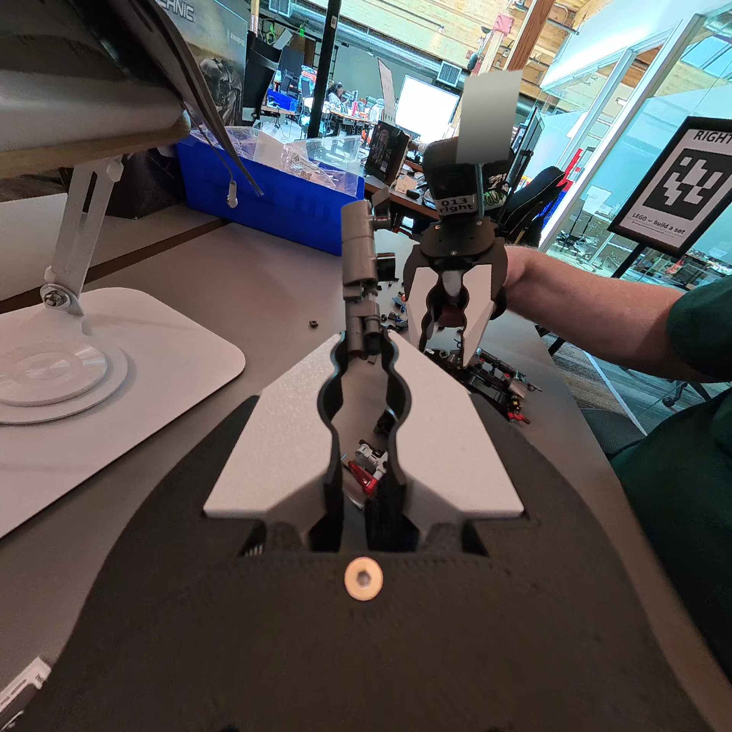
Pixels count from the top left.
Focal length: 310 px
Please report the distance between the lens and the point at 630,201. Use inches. About 39in.
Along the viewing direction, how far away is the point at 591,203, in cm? About 372cm.
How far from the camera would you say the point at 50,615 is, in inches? About 5in.
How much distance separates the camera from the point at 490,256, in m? About 0.29m.
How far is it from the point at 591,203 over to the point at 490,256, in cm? About 470cm.
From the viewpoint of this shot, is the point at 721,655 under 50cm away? Yes.
